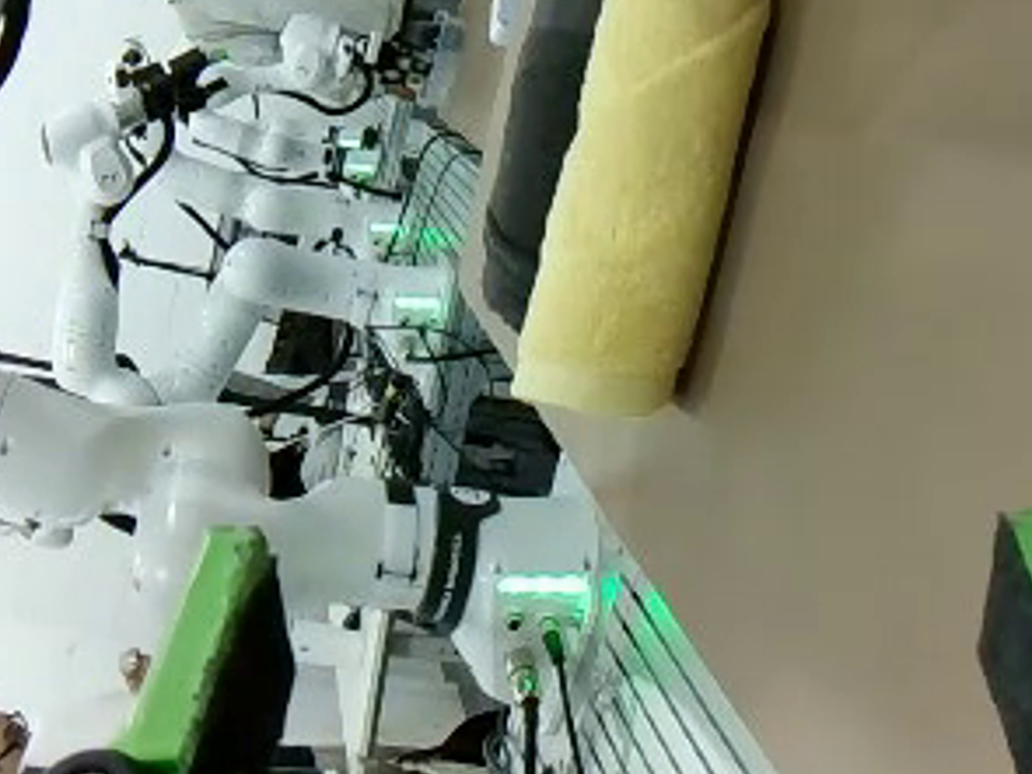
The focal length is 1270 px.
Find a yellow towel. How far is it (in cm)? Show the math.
Location: (638, 201)
Endpoints: (565, 164), (725, 203)
Span in the image = √((725 − 565)² + (203 − 164)²) = 165 px
True span ≈ 7.4 cm
Distance = focal length × true span ÷ span in the image = 1270 × 7.4 ÷ 165 = 57.0 cm
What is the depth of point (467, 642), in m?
1.060
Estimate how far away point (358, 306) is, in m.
2.233
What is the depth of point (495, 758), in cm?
126.3
